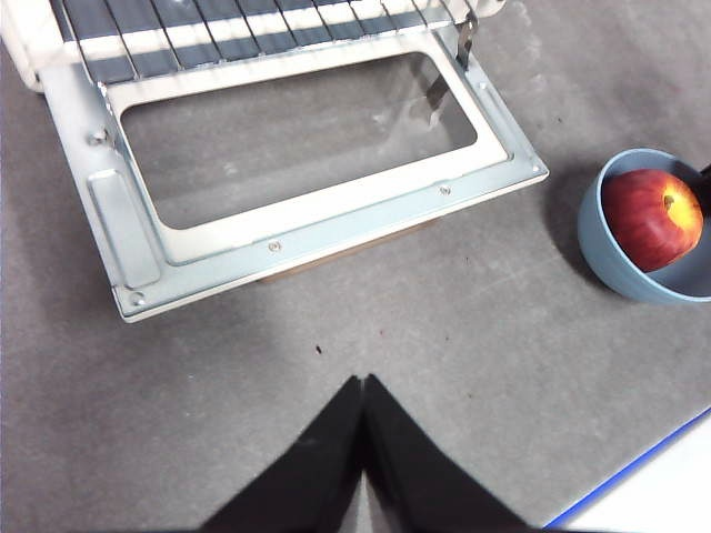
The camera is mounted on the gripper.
Q: What's the additional depth of pixel (482, 426) compared with pixel (113, 438)? (Unit: centimetres)
A: 5.4 cm.
Q: What's the additional depth of the bowl near (606, 238) compared with the door near (321, 229)? (Unit: centimetres)
A: 4.8 cm.
Q: What's the additional depth of pixel (319, 66) compared with pixel (122, 305)? (Unit: centimetres)
A: 11.5 cm.
Q: What's the additional depth of pixel (684, 425) compared with pixel (34, 224)? (Unit: centimetres)
A: 6.1 cm.
Q: what is distance of pixel (29, 205) to the camera
(Unit: centimetres)
A: 30.8 cm.
Q: The door near (321, 229) is how far from the bowl near (606, 238)? (Unit: centimetres)
A: 19.7 cm.
Q: Find the real distance, not the image one, between pixel (34, 224) and pixel (482, 426). (Unit: centimetres)
A: 30.3 cm.
